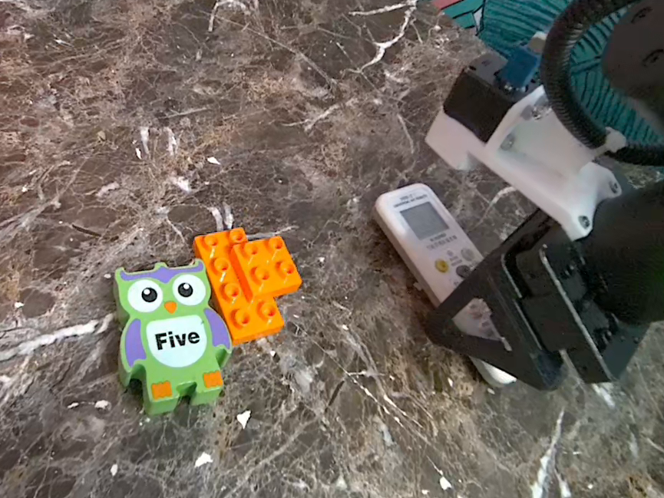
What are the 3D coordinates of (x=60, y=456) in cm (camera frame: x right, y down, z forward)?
(-12.2, 8.7, 21.5)

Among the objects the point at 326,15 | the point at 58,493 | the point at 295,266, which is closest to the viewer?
the point at 58,493

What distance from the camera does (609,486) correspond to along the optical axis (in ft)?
1.073

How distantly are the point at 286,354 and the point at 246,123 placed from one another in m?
0.170

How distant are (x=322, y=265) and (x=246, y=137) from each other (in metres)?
0.107

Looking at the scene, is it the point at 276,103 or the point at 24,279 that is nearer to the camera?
the point at 24,279

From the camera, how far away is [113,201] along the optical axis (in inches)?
11.60

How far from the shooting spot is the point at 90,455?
0.220 m

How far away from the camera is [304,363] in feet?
0.947

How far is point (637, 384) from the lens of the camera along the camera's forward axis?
382 millimetres

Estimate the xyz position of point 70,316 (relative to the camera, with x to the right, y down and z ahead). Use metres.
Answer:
(-0.136, 0.033, 0.248)

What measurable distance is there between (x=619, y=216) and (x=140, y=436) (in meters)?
0.238

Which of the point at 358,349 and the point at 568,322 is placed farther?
the point at 358,349

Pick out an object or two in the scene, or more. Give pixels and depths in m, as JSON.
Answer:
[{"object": "orange brick", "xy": [246, 281], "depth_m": 0.281}, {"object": "green owl block", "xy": [170, 337], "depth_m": 0.246}]

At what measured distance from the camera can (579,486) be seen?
0.319 m

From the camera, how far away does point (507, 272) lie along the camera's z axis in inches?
10.35

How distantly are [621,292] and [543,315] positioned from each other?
0.106ft

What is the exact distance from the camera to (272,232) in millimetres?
329
